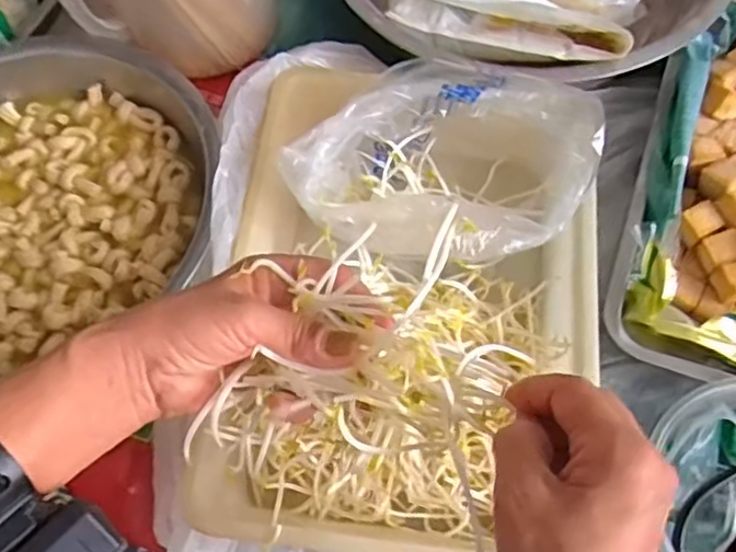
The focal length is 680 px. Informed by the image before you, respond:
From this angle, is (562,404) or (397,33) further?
(397,33)

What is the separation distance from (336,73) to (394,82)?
0.303 ft

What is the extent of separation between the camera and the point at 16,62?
0.617 meters

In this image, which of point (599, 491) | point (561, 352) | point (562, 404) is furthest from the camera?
point (561, 352)

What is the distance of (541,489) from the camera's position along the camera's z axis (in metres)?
0.272

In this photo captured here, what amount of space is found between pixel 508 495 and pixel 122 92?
20.55 inches

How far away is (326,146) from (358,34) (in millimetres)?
257

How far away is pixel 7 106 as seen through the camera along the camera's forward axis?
2.035 feet

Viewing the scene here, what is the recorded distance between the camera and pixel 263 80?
56.1 centimetres

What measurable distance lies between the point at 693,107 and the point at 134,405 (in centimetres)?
49.5

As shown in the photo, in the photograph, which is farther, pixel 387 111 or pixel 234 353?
pixel 387 111

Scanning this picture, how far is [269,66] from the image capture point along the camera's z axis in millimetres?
571

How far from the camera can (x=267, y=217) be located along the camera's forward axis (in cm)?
53.6

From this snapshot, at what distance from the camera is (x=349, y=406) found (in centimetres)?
32.8

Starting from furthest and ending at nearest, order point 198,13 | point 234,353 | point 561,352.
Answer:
point 198,13, point 561,352, point 234,353

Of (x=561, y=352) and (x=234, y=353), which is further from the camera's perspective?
(x=561, y=352)

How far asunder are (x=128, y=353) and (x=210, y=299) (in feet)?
0.150

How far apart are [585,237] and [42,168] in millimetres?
464

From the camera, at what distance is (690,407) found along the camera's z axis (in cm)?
46.1

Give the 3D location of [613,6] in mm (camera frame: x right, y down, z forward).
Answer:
(214, -235, 588)

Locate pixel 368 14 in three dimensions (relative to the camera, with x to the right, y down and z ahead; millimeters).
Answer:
(0, -224, 580)

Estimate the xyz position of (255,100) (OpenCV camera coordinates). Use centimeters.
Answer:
(-9.3, -14.5, 55.7)

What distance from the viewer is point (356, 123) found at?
512mm
